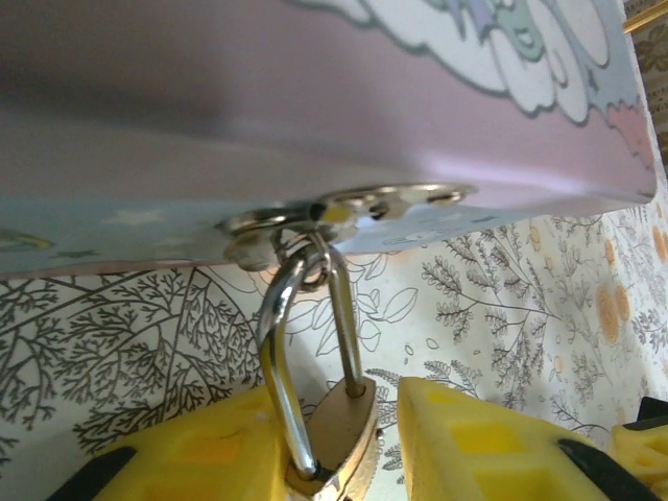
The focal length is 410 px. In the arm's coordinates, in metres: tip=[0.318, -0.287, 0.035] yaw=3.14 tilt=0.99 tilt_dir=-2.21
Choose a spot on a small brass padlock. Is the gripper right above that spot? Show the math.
Small brass padlock: at (332, 449)
Going straight down, the gripper lands at: (345, 399)
Error right in the picture ≈ -0.008 m
Error up in the picture ≈ -0.009 m
Picture right, in the arm's axes = (cos(yaw), sin(yaw)) = (cos(3.14), sin(3.14)) = (-1.000, 0.002)
Picture up, in the arm's axes = (-sin(yaw), cos(yaw)) = (-0.002, -1.000)
Move = error right * picture right + error up * picture up = -0.008 * (-1.000, 0.002) + (-0.009) * (-0.002, -1.000) = (0.008, 0.009) m
New position = tip + move = (0.318, -0.287) + (0.008, 0.009) = (0.326, -0.278) m
Length of the move = sqrt(0.008^2 + 0.009^2) = 0.012 m
Lined up (within 0.02 m)? 0.012 < 0.02, so yes
